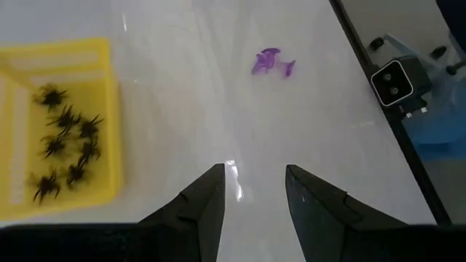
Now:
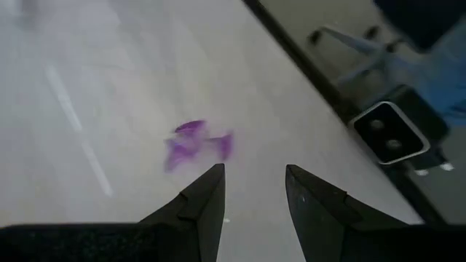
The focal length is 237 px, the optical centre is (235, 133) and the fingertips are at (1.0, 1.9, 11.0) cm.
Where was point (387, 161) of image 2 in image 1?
[387, 104]
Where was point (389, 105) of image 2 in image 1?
[398, 63]
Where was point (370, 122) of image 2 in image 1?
[384, 75]
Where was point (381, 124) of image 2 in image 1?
[390, 76]
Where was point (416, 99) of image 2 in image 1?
[416, 63]
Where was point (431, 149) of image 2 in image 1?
[414, 92]
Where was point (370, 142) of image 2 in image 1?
[380, 90]
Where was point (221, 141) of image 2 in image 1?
[286, 66]
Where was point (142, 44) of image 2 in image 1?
out of view
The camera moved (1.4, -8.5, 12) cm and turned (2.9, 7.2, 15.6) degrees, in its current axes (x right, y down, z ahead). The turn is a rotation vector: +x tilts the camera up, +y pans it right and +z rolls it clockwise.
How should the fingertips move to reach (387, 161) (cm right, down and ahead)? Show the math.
Match in image 1: (387, 104)
Lens distortion: small
Without the rotation = (387, 104) rotated by (-2.9, -7.2, -15.6) degrees = (337, 84)
Disparity in y = 84 − 161 = -77 px
Pixels from centre = 84 − 133 = -49 px
Depth = (focal length × move down − pixels from centre × move ahead) / disparity = (237 × (-8.5) − (-49) × 12) / (-77) = (-2014.5 − (-588)) / (-77) = -1426.5 / (-77) = 18.5 cm
Right of the camera ≈ 12.1 cm
Down from the camera ≈ 2.3 cm
From the fingertips = (right, down, depth) − fingertips = (12.1, 2.3, 18.5) − (1.0, 1.9, 11.0) = (11.1, 0.4, 7.5) cm
Between the fingers? no
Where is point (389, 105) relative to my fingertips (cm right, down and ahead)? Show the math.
Match in image 1: (398, 63)
Lens distortion: small
Without the rotation = (398, 63) rotated by (-2.9, -7.2, -15.6) degrees = (335, 46)
Disparity in y = 46 − 105 = -59 px
Pixels from centre = 46 − 133 = -87 px
Depth = (focal length × move down − pixels from centre × move ahead) / disparity = (237 × (-8.5) − (-87) × 12) / (-59) = (-2014.5 − (-1044)) / (-59) = -970.5 / (-59) = 16.4 cm
Right of the camera ≈ 10.9 cm
Down from the camera ≈ -2.0 cm
From the fingertips = (right, down, depth) − fingertips = (10.9, -2.0, 16.4) − (1.0, 1.9, 11.0) = (9.9, -3.9, 5.4) cm
Between the fingers? no
